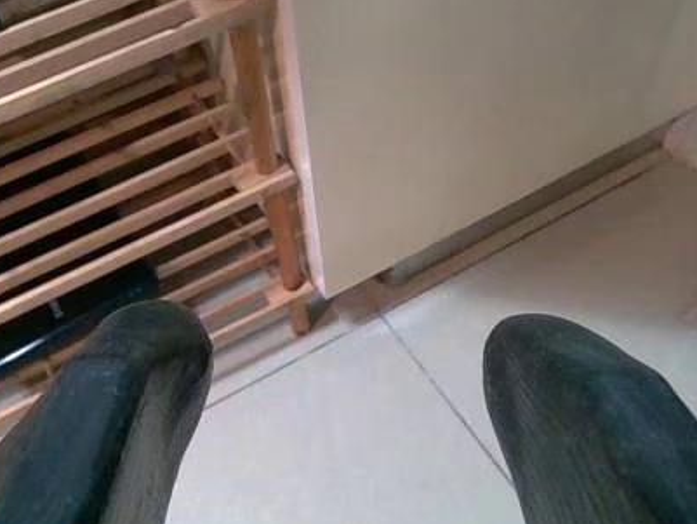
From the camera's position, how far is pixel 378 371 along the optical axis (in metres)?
0.819

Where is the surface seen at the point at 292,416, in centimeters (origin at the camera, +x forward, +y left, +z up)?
(79.7, 6.5, -17.8)

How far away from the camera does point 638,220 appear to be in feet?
3.004

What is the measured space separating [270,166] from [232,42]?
14.8cm

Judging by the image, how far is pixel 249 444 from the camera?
0.782 meters

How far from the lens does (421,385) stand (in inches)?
31.71

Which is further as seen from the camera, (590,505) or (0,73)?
(0,73)

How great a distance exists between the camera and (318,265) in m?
0.778

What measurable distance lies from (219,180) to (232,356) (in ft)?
0.825

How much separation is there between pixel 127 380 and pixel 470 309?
31.83 inches

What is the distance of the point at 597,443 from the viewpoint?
2.78 inches

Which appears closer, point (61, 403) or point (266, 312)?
point (61, 403)

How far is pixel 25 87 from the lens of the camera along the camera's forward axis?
459 mm

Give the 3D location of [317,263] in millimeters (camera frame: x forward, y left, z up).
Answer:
(780, 36, -3)

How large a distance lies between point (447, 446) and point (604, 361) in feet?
2.349

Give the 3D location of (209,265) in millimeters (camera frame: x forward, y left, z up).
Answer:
(849, 171, -5)

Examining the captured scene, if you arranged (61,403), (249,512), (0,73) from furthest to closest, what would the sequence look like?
(249,512), (0,73), (61,403)

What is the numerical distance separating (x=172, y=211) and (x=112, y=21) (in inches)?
8.67

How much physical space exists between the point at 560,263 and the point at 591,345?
2.744ft

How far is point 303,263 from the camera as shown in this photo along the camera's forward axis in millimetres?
809

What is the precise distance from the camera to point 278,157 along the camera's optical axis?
0.670 metres

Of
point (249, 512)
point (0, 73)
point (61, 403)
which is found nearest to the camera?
point (61, 403)

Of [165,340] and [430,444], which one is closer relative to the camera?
[165,340]
